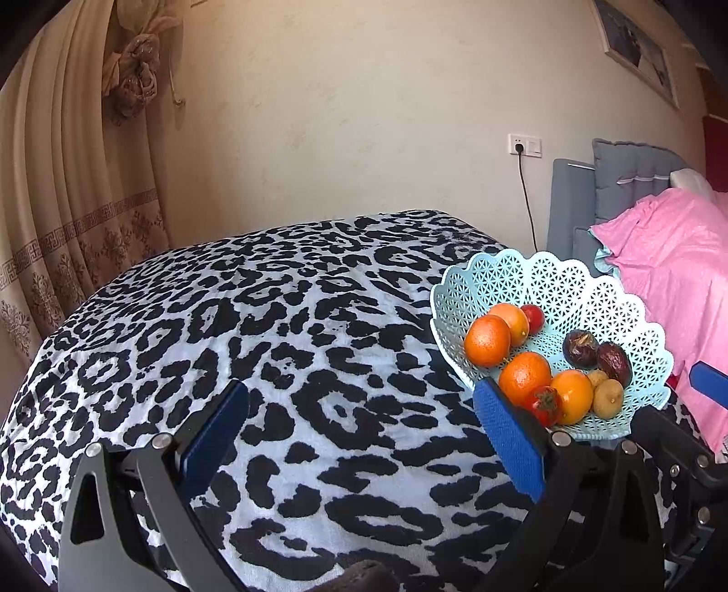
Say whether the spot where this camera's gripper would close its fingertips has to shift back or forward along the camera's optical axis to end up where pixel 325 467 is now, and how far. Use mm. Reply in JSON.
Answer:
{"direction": "forward", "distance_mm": 18}

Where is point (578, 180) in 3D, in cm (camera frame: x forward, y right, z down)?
(84.7, 93.4, -51.7)

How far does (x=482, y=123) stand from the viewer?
859mm

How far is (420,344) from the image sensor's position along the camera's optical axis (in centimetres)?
23.5

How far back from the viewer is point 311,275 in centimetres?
35.0

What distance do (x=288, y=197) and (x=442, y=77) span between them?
76.2 cm

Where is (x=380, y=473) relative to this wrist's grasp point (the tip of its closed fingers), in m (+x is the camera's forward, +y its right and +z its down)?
(0.013, 0.012, 0.067)

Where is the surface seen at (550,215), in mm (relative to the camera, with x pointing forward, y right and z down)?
(1033, 873, -394)

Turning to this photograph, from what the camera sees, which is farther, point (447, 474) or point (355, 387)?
point (355, 387)

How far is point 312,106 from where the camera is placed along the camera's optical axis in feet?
2.67

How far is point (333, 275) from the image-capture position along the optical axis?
1.135ft

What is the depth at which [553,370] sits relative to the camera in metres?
0.19

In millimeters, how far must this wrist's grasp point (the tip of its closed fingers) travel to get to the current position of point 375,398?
72

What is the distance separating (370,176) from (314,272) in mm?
736

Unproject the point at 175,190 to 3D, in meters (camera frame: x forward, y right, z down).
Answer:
(0.904, -0.761, -0.457)

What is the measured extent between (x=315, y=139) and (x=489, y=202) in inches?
28.51

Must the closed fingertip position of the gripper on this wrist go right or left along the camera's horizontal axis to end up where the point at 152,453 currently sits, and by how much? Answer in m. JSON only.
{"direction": "left", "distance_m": 0.054}

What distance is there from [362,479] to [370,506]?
1.8cm

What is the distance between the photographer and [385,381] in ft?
0.67

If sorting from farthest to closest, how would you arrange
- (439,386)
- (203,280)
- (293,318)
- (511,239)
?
(511,239) > (203,280) > (293,318) > (439,386)

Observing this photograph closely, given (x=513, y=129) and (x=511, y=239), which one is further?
(x=511, y=239)

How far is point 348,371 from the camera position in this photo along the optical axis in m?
0.22

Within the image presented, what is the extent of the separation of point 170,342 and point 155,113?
114.1cm

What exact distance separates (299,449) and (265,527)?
0.06 m

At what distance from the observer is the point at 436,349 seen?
228 millimetres

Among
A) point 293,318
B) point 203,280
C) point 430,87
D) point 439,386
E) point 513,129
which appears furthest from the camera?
point 513,129

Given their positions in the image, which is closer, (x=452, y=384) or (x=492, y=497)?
(x=492, y=497)
